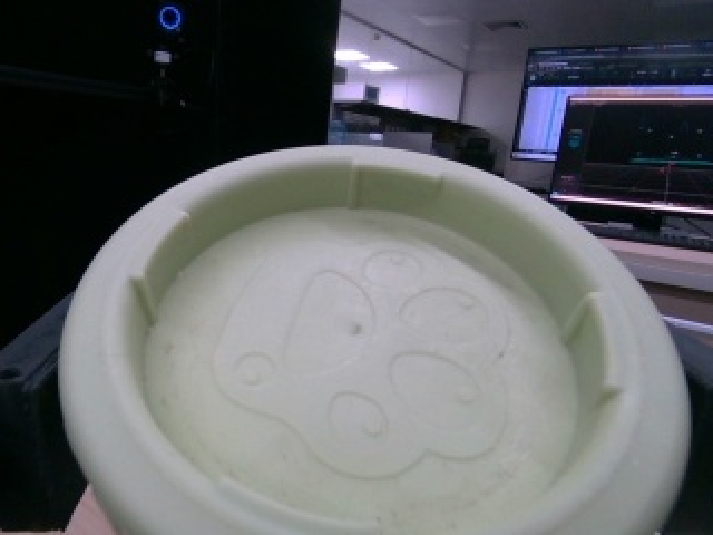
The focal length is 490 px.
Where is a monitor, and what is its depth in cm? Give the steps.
Position in the image: (660, 154)
Edge pixels: (657, 96), (657, 224)
Size in the image = 224 - 96 = 128 px
Real size ≈ 38.4 cm
Distance = focal length * real size / size in the image = 490 * 38.4 / 128 = 147.0 cm
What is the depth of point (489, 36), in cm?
394.1
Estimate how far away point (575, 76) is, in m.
3.533
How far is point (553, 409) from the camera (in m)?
0.077
